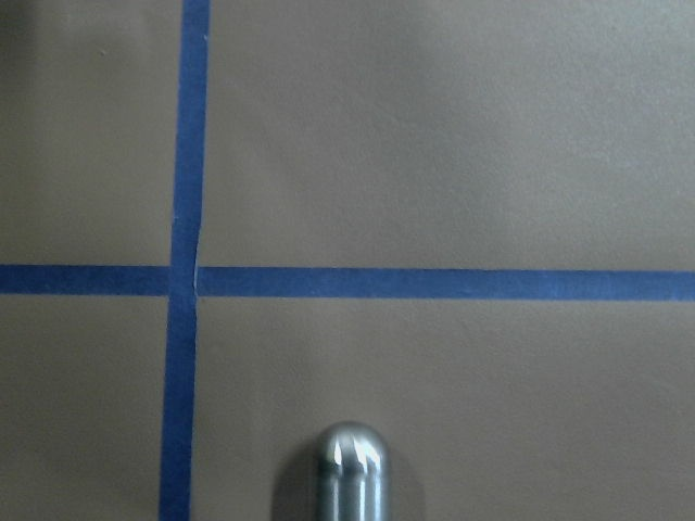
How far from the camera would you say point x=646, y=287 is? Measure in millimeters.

163 mm

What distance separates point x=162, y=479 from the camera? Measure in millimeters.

159 mm

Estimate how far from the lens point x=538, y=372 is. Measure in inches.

6.3 in

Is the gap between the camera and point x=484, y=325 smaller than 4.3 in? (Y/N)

N

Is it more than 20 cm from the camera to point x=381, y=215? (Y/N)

N

